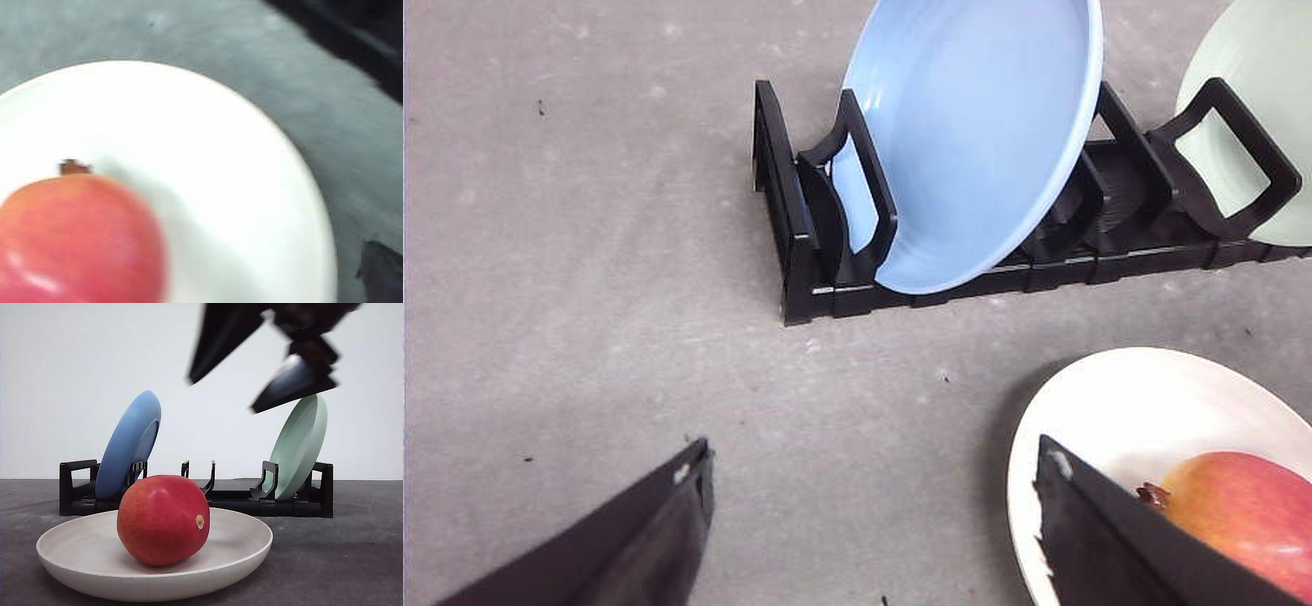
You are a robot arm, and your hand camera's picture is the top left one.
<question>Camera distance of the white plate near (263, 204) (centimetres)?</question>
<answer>That's 26.3 centimetres.</answer>
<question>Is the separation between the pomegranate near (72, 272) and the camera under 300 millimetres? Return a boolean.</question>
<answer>True</answer>
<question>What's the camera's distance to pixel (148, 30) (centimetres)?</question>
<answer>Close to 32.6 centimetres.</answer>
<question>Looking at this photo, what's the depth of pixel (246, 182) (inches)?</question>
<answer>Roughly 10.6 inches.</answer>
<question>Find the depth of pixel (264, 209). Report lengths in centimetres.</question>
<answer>Around 26.2 centimetres.</answer>
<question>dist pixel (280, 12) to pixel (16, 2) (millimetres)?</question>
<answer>roughly 159 millimetres</answer>
